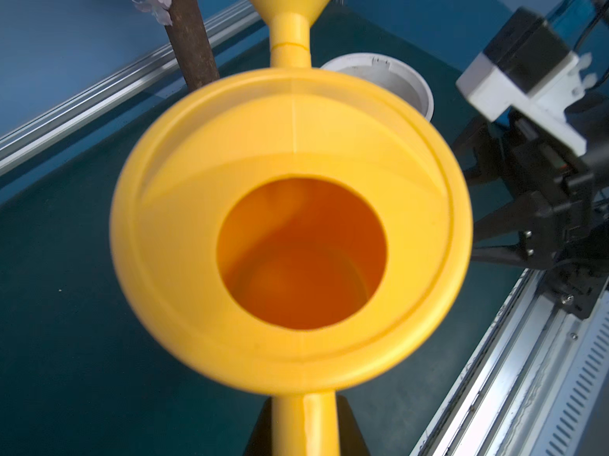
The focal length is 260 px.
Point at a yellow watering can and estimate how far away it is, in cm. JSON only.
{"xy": [294, 179], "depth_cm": 6.6}
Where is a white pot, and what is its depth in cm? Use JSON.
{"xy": [390, 73], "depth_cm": 38.0}
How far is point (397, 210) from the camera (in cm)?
6.2
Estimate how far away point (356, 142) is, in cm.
6.8
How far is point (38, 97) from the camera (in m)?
0.408
